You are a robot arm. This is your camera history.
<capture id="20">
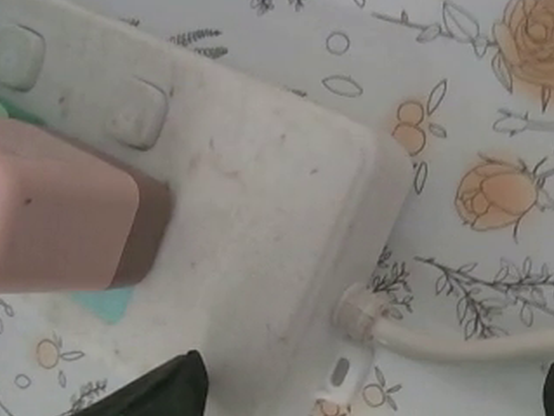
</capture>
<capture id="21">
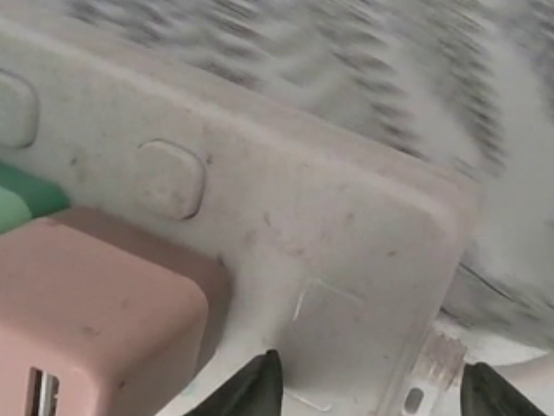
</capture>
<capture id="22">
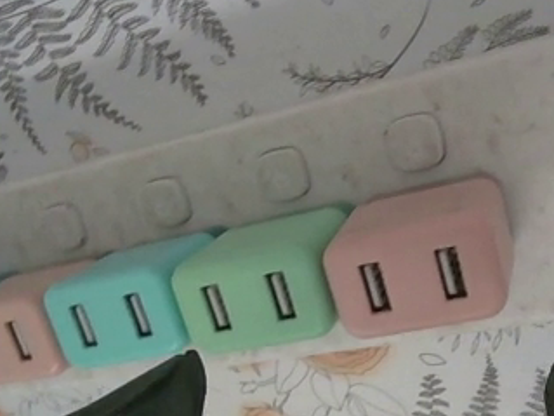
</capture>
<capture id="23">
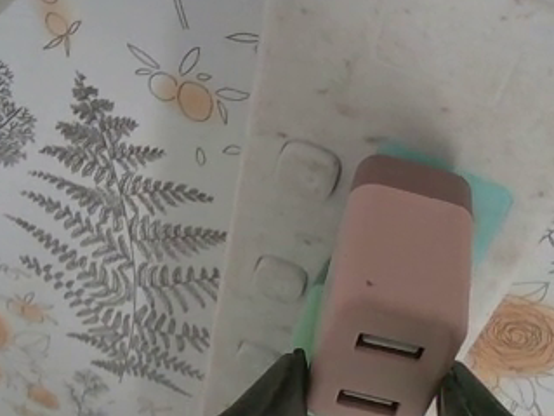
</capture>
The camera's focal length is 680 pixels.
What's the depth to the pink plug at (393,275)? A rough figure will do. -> The pink plug at (393,275) sits about 5 inches away.
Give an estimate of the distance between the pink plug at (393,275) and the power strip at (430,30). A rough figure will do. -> It comes to 2 inches.
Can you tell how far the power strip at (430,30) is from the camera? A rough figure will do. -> The camera is 5 inches from the power strip at (430,30).
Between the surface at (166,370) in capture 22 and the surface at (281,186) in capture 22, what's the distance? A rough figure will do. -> Somewhere around 3 inches.
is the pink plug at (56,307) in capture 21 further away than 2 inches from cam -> yes
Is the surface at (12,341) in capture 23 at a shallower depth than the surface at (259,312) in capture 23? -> no
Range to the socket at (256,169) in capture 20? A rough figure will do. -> About 6 inches.
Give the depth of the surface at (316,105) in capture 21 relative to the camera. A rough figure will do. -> It's 6 inches away.
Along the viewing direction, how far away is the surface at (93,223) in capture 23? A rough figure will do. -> Its depth is about 10 inches.
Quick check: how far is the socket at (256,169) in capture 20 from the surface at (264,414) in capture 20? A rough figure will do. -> Best guess: 2 inches.
